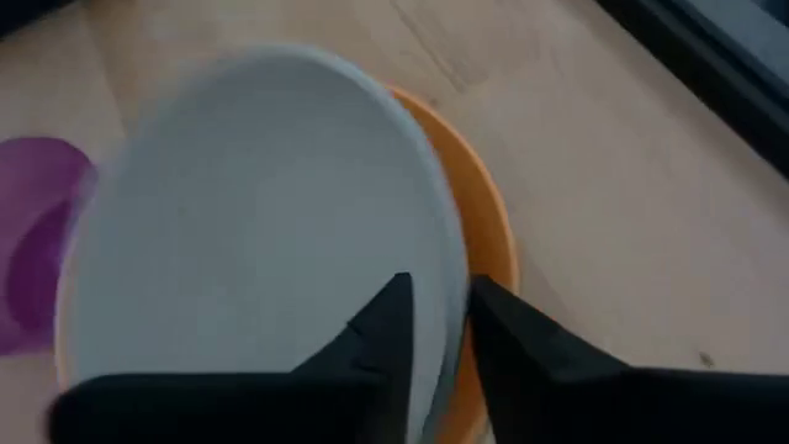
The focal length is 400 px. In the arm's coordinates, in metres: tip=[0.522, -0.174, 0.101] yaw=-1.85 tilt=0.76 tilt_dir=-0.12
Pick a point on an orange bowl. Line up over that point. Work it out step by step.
Orange bowl: pixel (488, 247)
Spot straight below the gripper: (447, 334)
Offset right in the picture ≈ 0.019 m
Offset up in the picture ≈ 0.022 m
Picture right, in the arm's axes = (cos(yaw), sin(yaw)) = (cos(-1.85), sin(-1.85)) = (-0.276, -0.961)
Picture up, in the arm's axes = (-sin(yaw), cos(yaw)) = (0.961, -0.276)
Move = offset right · picture right + offset up · picture up = 0.019 · (-0.276, -0.961) + 0.022 · (0.961, -0.276) = (0.016, -0.024) m
Goal = tip + move = (0.522, -0.174) + (0.016, -0.024) = (0.538, -0.198) m
Length of the move = √(0.016² + (-0.024)²) = 0.029 m
Already lined up (within 0.02 m)? 0.029 ≥ 0.02, so no
